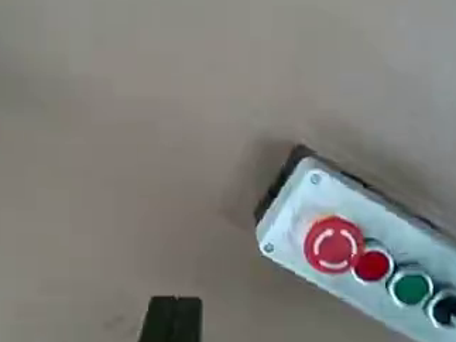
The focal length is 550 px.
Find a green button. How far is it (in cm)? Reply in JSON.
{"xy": [410, 289], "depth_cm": 36.0}
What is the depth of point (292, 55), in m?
0.405
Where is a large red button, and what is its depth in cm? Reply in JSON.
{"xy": [335, 240], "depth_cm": 34.9}
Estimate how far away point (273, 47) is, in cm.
40.3
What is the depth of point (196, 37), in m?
0.402
